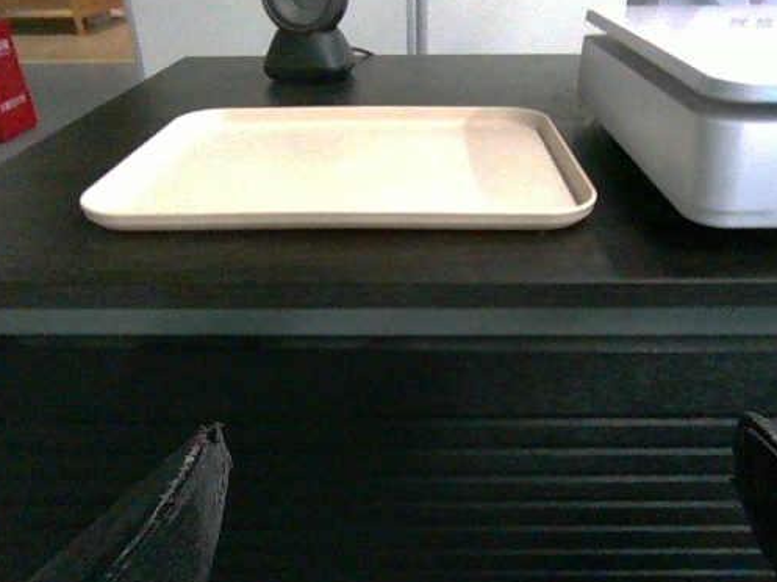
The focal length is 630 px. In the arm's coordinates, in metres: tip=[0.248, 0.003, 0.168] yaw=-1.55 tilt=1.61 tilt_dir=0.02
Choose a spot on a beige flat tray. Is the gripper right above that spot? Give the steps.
Beige flat tray: pixel (346, 168)
Going straight down, the gripper lands: below the image
Gap right in the image ≈ -0.061 m
Gap up in the image ≈ 0.363 m
Image right, in the arm's axes = (cos(yaw), sin(yaw)) = (cos(-1.55), sin(-1.55)) = (0.021, -1.000)
Image up, in the arm's axes = (-sin(yaw), cos(yaw)) = (1.000, 0.021)
Move = gap right × image right + gap up × image up = -0.061 × (0.021, -1.000) + 0.363 × (1.000, 0.021) = (0.362, 0.069) m
Target = tip + move = (0.248, 0.003) + (0.362, 0.069) = (0.610, 0.072) m
Length of the move = √(0.362² + 0.069²) = 0.369 m
Lined up (within 0.02 m)? 0.369 ≥ 0.02, so no
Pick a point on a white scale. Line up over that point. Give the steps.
White scale: pixel (751, 124)
Going straight down, the gripper lands: below the image
Gap right in the image ≈ 0.148 m
Gap up in the image ≈ 0.221 m
Image right, in the arm's axes = (cos(yaw), sin(yaw)) = (cos(-1.55), sin(-1.55)) = (0.021, -1.000)
Image up, in the arm's axes = (-sin(yaw), cos(yaw)) = (1.000, 0.021)
Move = gap right × image right + gap up × image up = 0.148 × (0.021, -1.000) + 0.221 × (1.000, 0.021) = (0.224, -0.143) m
Target = tip + move = (0.248, 0.003) + (0.224, -0.143) = (0.472, -0.140) m
Length of the move = √(0.224² + (-0.143)²) = 0.266 m
Lined up already (within 0.02 m)? 0.266 ≥ 0.02, so no
